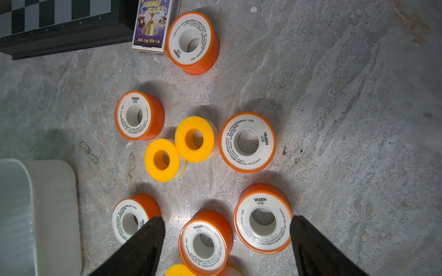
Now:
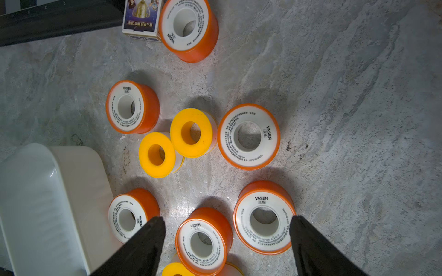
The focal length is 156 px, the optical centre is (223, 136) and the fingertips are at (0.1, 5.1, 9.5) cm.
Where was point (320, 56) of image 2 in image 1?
[311, 70]
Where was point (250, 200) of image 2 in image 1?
[249, 201]
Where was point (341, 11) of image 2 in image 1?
[328, 30]
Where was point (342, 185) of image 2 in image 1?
[335, 187]
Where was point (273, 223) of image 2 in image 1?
[272, 224]
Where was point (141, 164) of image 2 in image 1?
[146, 169]
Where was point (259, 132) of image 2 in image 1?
[257, 138]
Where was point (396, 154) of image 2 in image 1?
[382, 158]
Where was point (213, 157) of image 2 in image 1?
[214, 162]
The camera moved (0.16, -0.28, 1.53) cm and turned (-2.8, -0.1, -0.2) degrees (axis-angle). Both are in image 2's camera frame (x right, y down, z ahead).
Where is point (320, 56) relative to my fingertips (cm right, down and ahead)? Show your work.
Same point in image 1: (311, 70)
Lens distortion: small
With the camera's turn undone = (311, 70) rotated by (2.8, 0.1, 0.2) degrees = (314, 61)
Disparity in x = 314 − 320 = -6 px, too small to triangulate
Depth by eye ≈ 16.7 cm
Right of the camera ≈ 10.4 cm
Down from the camera ≈ -8.0 cm
Offset = (right, down, depth) − fingertips = (10.4, -8.0, 16.7) − (0.1, 5.1, 9.5) = (10.3, -13.1, 7.2) cm
Between the fingers? no
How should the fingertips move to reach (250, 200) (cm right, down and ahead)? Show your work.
Same point in image 1: (249, 201)
Lens distortion: small
With the camera's turn undone = (249, 201) rotated by (2.8, 0.1, 0.2) degrees = (249, 192)
Disparity in y = 192 − 200 = -8 px, too small to triangulate
Depth by eye ≈ 17.3 cm
Right of the camera ≈ 2.9 cm
Down from the camera ≈ 6.6 cm
Offset = (right, down, depth) − fingertips = (2.9, 6.6, 17.3) − (0.1, 5.1, 9.5) = (2.8, 1.5, 7.8) cm
Between the fingers? no
